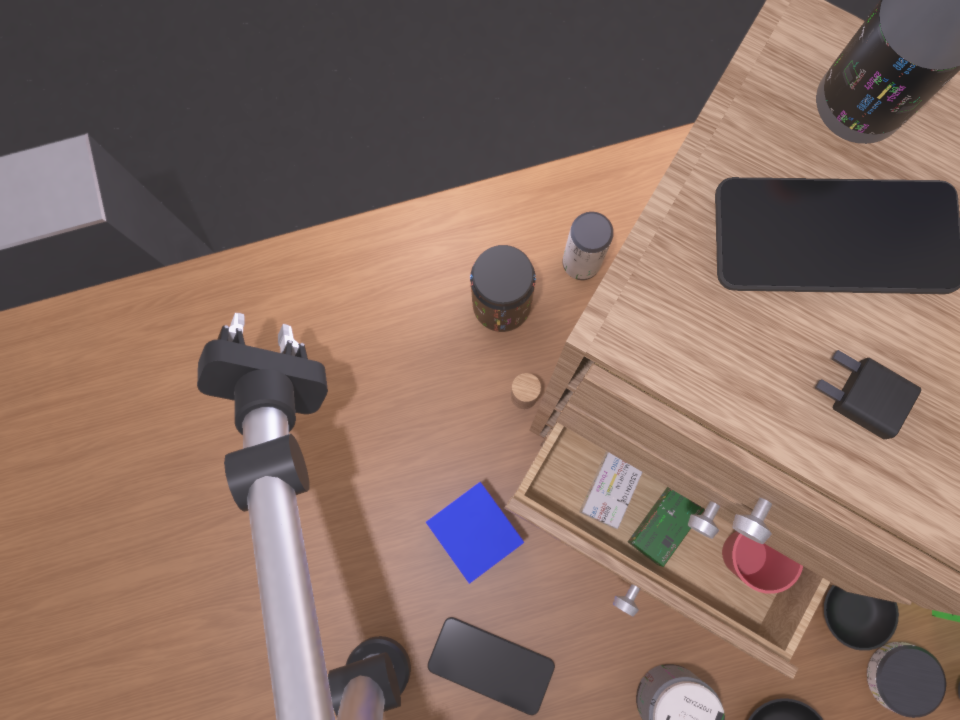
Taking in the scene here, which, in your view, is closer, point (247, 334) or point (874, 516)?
point (874, 516)

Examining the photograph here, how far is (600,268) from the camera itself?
1199 mm

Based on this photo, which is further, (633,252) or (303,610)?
(303,610)

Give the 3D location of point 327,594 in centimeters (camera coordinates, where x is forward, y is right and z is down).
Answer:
(112.8, -19.7, 30.2)

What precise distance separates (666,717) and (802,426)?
0.558 metres

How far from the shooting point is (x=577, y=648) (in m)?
1.112

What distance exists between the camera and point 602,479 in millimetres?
951

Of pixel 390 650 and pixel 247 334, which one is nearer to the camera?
pixel 390 650

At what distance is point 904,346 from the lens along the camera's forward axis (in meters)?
0.566

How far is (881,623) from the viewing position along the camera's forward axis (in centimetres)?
110.1

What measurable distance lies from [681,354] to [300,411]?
21.71 inches

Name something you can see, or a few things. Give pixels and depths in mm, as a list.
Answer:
- can [906, 679]: 1066 mm
- plug [872, 396]: 541 mm

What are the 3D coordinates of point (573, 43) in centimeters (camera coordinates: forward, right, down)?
(220.1, 23.5, -79.6)

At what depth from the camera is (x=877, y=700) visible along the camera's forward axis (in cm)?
109.0

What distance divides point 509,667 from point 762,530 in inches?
22.80

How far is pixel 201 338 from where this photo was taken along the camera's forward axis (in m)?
1.190

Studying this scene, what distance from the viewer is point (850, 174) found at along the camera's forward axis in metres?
0.587

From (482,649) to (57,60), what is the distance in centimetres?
190.9
